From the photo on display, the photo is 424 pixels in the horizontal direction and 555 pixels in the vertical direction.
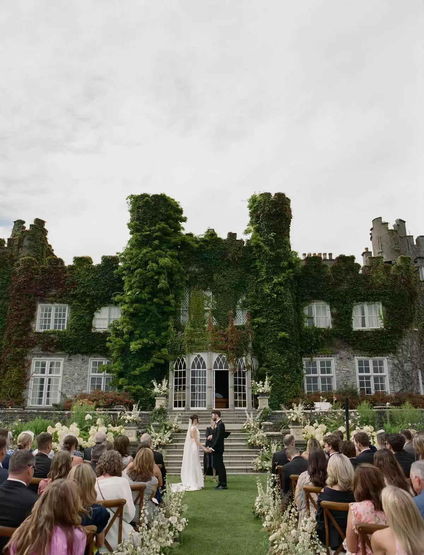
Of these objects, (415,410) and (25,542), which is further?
(415,410)

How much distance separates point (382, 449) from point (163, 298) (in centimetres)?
1824

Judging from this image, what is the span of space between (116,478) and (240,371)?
17569mm

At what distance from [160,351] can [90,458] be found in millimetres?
14361

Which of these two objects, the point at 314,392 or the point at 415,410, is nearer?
the point at 415,410

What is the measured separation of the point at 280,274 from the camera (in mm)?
23672

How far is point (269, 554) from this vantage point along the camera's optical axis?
256 inches

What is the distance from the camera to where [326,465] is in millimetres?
5957

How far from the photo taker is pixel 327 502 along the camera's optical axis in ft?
16.3

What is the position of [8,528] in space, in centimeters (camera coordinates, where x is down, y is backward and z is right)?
(214, -398, -173)

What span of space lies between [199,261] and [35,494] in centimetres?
2041

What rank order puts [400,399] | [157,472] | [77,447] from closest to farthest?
[157,472] < [77,447] < [400,399]

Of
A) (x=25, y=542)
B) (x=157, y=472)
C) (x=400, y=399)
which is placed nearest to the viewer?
(x=25, y=542)

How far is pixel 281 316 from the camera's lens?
22.8m

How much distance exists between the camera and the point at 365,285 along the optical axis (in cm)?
2464

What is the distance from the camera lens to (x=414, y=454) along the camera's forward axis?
689cm

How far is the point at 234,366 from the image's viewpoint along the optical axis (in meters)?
22.1

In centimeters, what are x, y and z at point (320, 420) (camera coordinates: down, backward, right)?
(522, -1708, 396)

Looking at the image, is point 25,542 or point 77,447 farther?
point 77,447

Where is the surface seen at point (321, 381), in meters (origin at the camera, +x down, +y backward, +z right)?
(5.24, -23.61, 5.54)

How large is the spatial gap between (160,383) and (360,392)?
981cm

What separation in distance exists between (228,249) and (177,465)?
40.9 ft

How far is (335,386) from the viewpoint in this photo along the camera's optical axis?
23391mm
